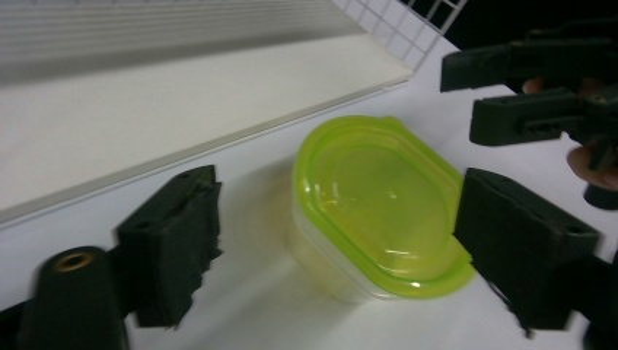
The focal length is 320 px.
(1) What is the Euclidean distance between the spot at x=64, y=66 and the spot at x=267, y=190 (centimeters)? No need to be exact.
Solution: About 15 centimeters apart.
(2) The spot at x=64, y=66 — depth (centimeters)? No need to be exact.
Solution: The spot at x=64, y=66 sits about 20 centimeters away.
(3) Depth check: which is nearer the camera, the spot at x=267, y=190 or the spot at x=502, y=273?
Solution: I'd say the spot at x=502, y=273.
